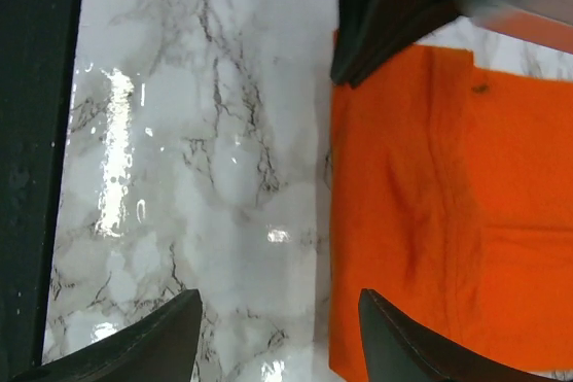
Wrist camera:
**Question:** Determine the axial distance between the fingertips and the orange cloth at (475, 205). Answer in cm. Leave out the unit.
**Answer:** 9.8

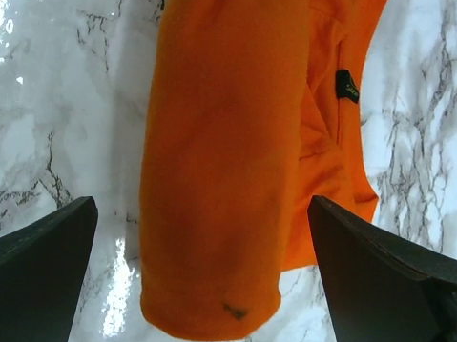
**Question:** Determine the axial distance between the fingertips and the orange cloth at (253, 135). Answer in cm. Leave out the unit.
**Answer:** 2.1

